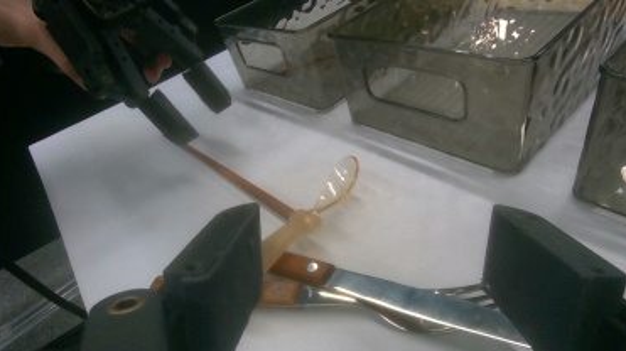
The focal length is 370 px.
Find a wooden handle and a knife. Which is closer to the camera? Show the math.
Wooden handle: pixel (299, 267), depth: about 20.0 cm
Knife: pixel (446, 311), depth: about 16.7 cm
Compare the depths: 16.7 < 20.0
Closer to the camera: knife
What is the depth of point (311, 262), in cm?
20.1
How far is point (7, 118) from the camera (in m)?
0.920
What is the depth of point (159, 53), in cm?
29.1
